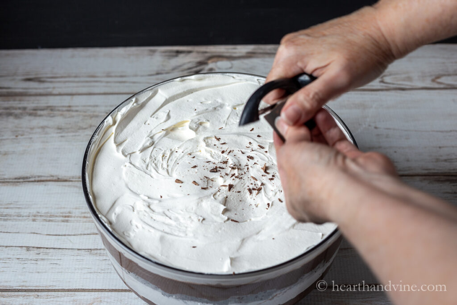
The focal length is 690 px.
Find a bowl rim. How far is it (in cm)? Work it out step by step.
Location: (181, 270)
Edges: (83, 181), (337, 227)
Apparent span = √((337 − 83)² + (227 − 181)²) = 258 px
Real span ≈ 20.7 cm
Depth = focal length × real span ÷ apparent span = 690 × 20.7 ÷ 258 = 55.4 cm
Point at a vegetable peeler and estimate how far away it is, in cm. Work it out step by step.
Location: (277, 107)
Edges: (239, 123), (314, 77)
Apparent span = √((314 − 239)² + (123 − 77)²) = 88 px
Real span ≈ 7.2 cm
Depth = focal length × real span ÷ apparent span = 690 × 7.2 ÷ 88 = 56.5 cm
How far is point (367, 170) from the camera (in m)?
0.477
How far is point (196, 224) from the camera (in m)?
0.591
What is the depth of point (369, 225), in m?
0.436
